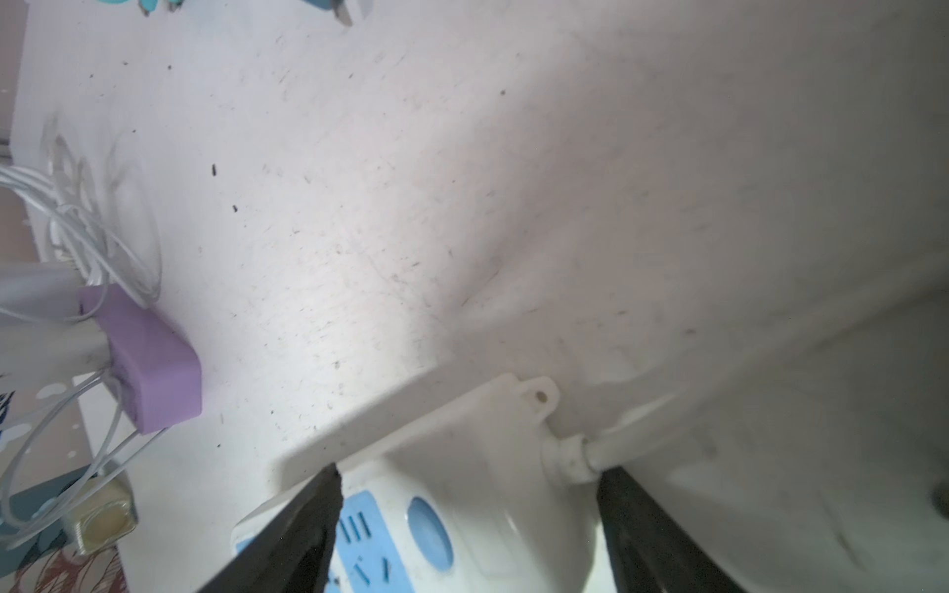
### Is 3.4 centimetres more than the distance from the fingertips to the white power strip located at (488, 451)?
Yes.

